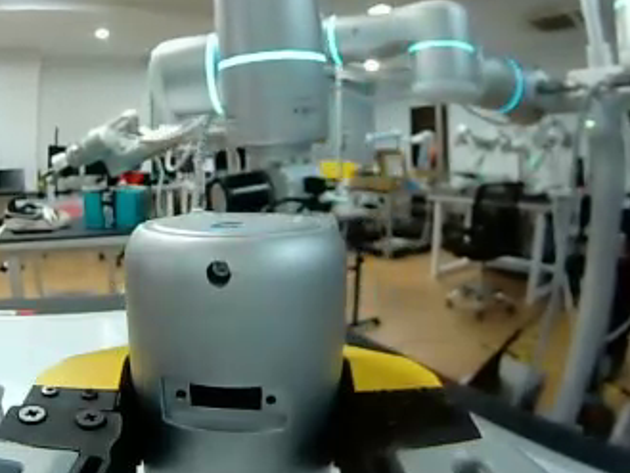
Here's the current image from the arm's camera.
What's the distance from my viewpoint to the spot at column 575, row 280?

about 2.90 meters

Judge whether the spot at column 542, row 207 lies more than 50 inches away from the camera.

yes

